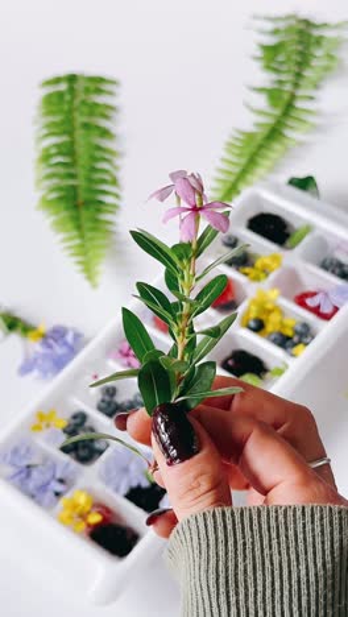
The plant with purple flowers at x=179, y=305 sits 65.0 cm from the camera.
